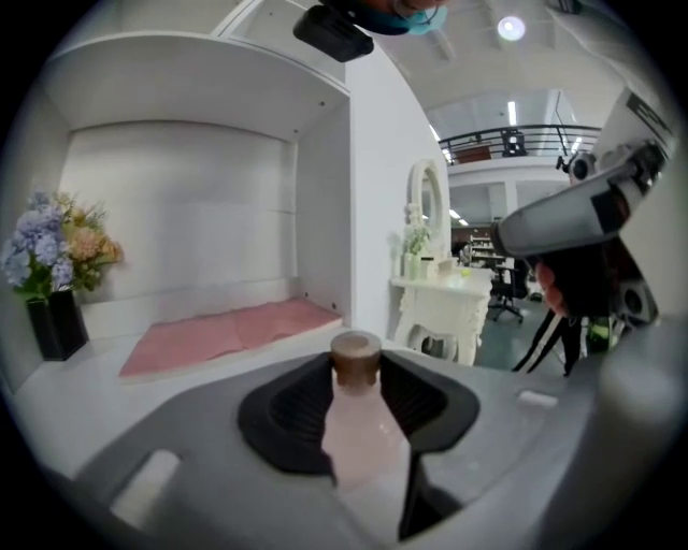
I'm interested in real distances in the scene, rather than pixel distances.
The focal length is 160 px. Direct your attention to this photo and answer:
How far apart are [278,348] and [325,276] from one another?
179 mm

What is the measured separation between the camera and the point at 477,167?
2.014 metres

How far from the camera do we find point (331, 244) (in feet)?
1.078

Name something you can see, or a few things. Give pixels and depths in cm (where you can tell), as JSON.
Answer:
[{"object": "brown cap", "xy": [354, 358], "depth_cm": 9.6}, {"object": "pink mat", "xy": [226, 333], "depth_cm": 23.8}, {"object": "mirror", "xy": [431, 202]}, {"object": "small container", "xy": [360, 430]}]

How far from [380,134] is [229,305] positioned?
904 mm

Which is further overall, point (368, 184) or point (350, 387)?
point (368, 184)

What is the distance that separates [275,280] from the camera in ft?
1.349

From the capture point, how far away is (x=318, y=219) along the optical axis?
1.160 feet

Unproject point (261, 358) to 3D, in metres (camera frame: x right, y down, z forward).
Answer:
(-0.124, 0.124, 0.209)

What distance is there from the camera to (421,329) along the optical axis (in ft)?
2.629

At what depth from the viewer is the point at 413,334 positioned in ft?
2.729

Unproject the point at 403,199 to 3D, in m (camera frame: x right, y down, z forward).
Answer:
(0.310, -0.405, 0.796)

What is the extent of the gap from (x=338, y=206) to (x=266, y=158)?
0.272m

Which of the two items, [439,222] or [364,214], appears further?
[439,222]

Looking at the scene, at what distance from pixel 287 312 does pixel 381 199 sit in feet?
1.963

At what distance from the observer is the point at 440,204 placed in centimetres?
113.3

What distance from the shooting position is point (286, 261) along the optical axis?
17.19 inches

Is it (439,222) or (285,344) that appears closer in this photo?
(285,344)
